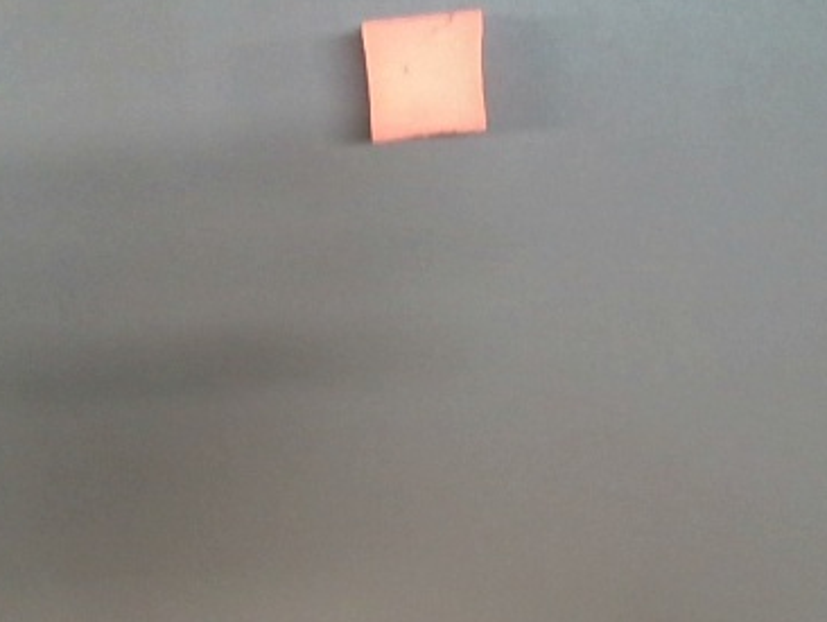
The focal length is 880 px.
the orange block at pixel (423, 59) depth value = 463mm.
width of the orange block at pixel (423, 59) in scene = 60mm.
